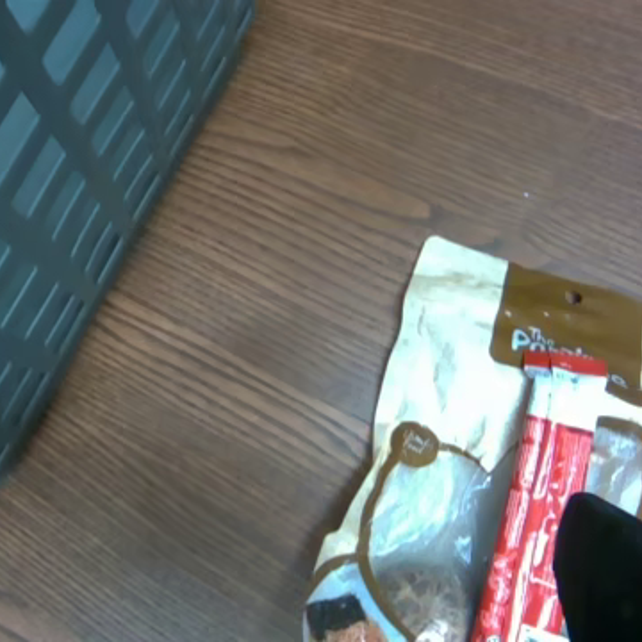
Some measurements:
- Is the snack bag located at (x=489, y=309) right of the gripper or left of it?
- Right
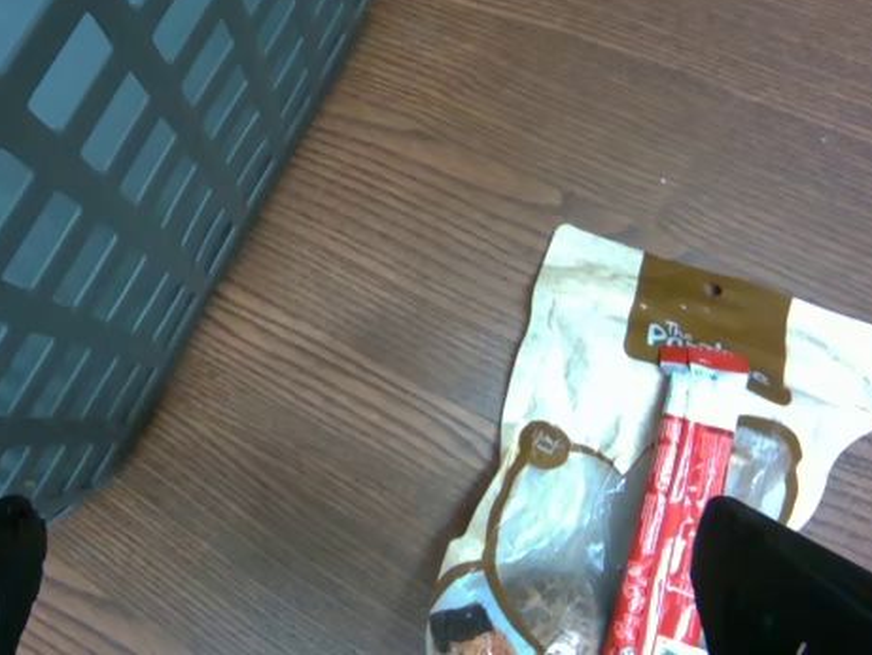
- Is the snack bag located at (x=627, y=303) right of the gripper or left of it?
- Right
